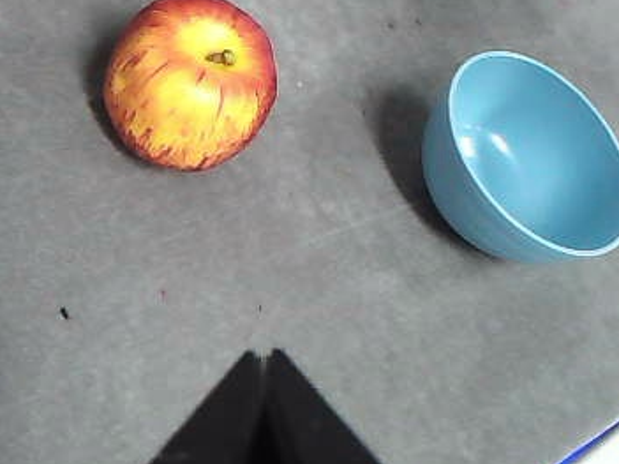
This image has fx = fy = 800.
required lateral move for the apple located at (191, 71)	left
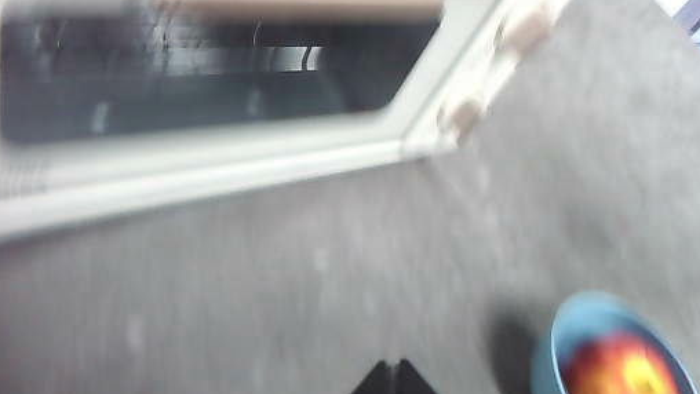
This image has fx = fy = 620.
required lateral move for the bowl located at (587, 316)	right
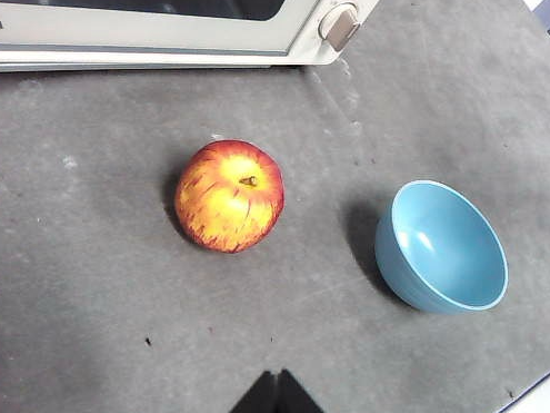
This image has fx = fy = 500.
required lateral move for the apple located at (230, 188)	left
